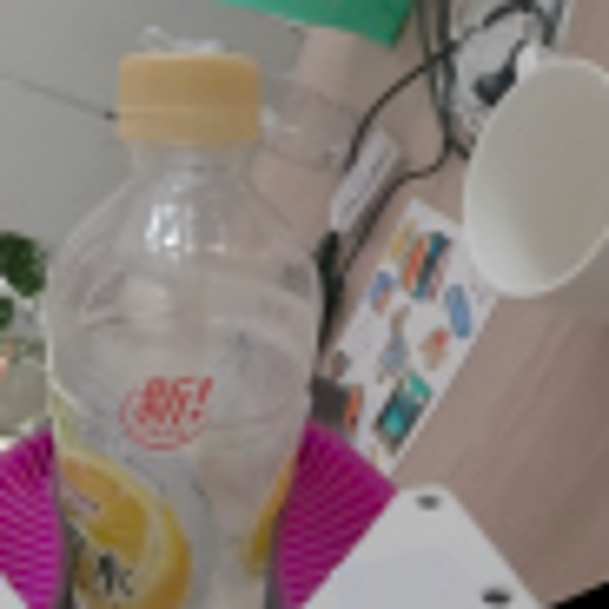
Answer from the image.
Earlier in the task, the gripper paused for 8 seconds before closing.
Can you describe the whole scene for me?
A clear plastic bottle with a tan cap and a fruit picture on it stands between two magenta gripper fingers. Behind it is a light wood-look surface with a white cup, a sheet of colourful pictures and some dark cables. A bit of green foliage shows at the left edge.
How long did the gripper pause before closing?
The gripper paused for 8 seconds before closing.
depth of the spot at pixel (347, 221)
Give it in cm. Roughly is fine. Leave out the unit.
52
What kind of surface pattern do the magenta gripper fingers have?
They are covered in fine, closely spaced ridges.
Could you work out the distance between the spot at pixel (433, 142) and the white cup at (572, 175) (cm)? Roughly is fine. Leave out the unit.
24
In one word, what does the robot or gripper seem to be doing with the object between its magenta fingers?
Grasping
What's the depth to the white cup at (572, 175) (cm)? Roughly is fine. Leave out the unit.
23
